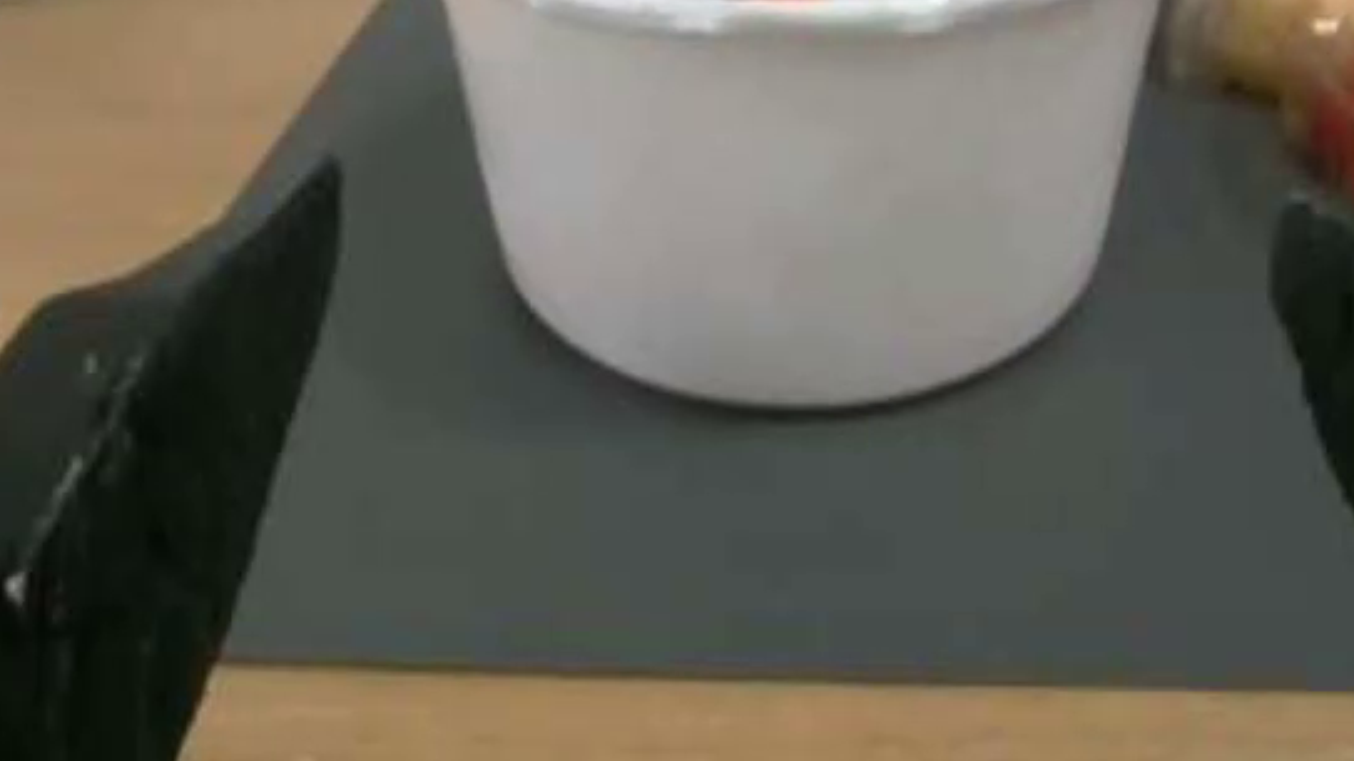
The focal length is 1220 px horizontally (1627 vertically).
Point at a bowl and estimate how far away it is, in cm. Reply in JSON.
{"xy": [812, 88], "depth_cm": 25.9}
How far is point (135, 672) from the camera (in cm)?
8.7
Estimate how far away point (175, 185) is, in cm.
42.9
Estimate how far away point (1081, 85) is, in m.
0.285
